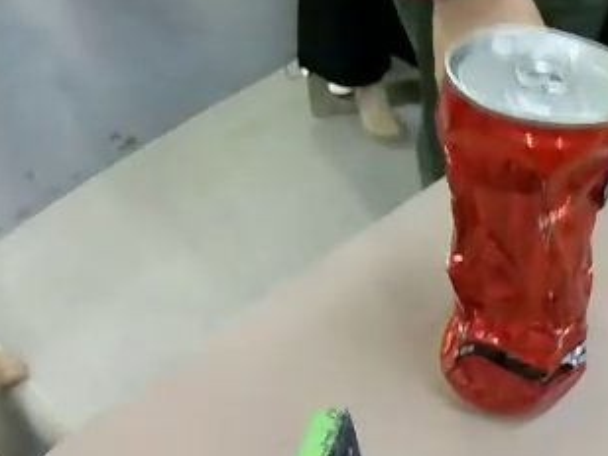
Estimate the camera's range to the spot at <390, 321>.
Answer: approx. 264 mm
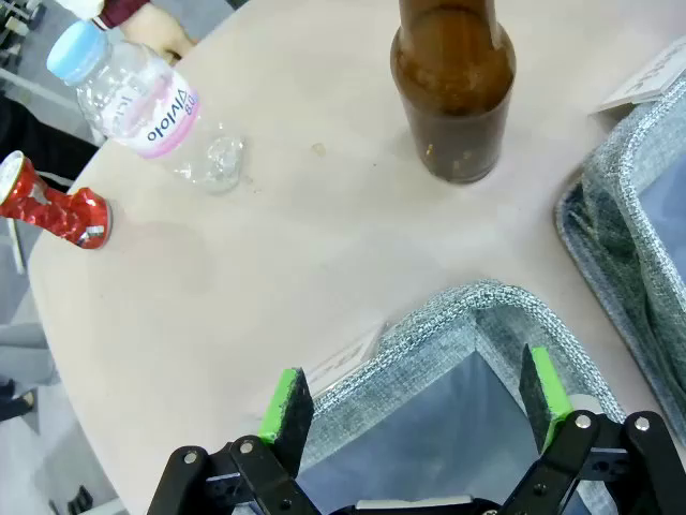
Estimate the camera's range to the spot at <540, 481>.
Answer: approx. 68 mm
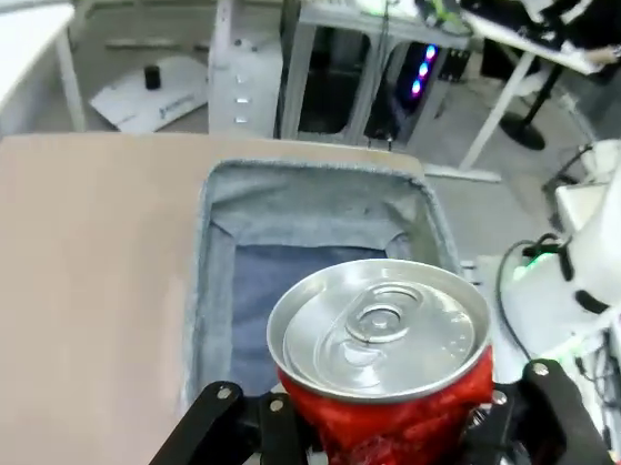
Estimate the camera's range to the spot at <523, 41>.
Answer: approx. 1241 mm
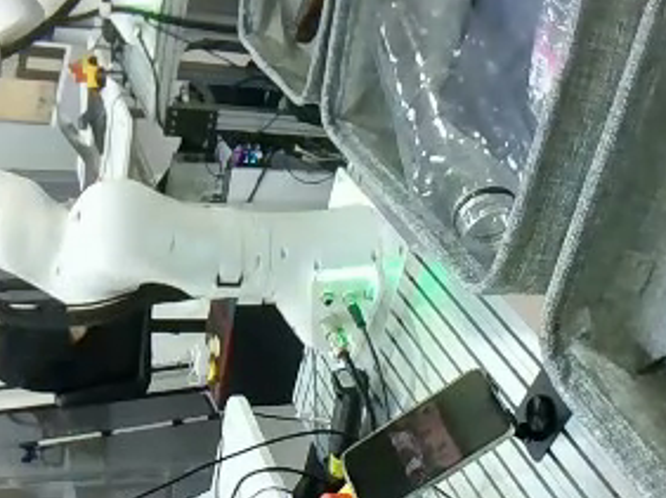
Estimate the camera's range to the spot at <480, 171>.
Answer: approx. 624 mm
